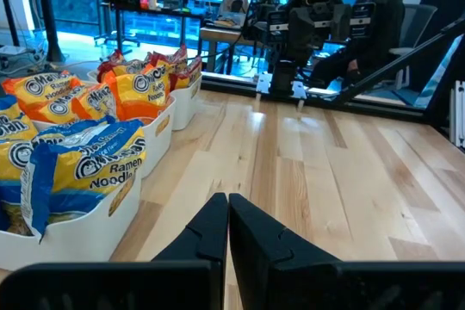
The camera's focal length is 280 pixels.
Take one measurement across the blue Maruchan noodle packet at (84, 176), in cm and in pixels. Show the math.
Actual size ≈ 9.7 cm
Opposite edges: (21, 196), (145, 158)
Size in the image = √((145 - 21)² + (196 - 158)²) = 130 px
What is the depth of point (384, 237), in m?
0.324
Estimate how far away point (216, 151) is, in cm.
46.5
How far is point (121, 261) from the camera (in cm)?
26.6
